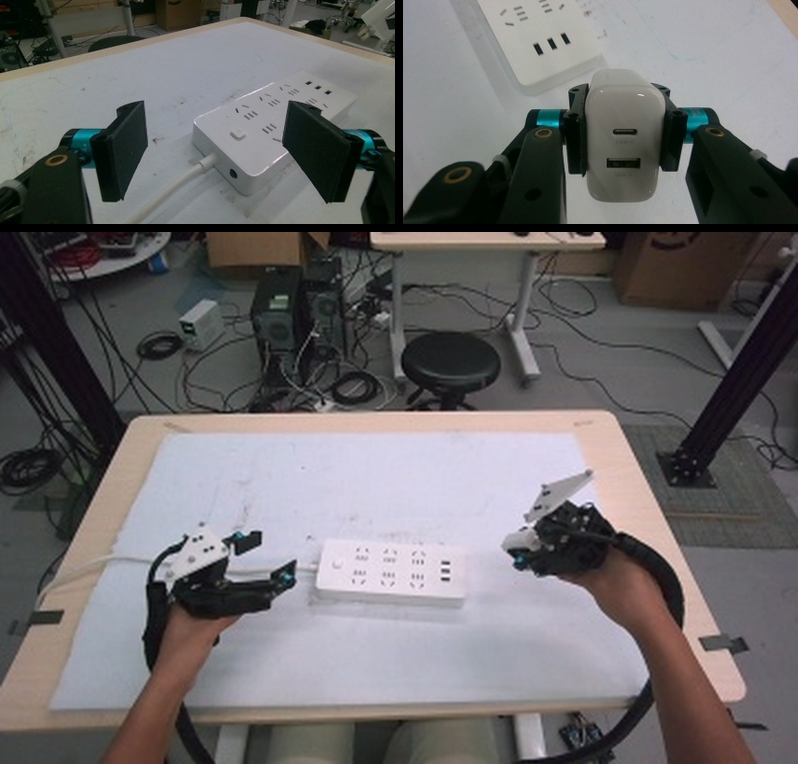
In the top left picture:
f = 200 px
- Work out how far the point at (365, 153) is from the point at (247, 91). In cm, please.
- That's roughly 24.6 cm.
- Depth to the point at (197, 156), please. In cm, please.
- About 21.2 cm from the camera.
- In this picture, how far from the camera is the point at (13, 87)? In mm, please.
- Around 293 mm.
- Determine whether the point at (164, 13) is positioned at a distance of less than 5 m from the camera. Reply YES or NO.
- YES
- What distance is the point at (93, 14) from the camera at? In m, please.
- Roughly 1.544 m.
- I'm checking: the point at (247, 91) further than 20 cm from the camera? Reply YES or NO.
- YES
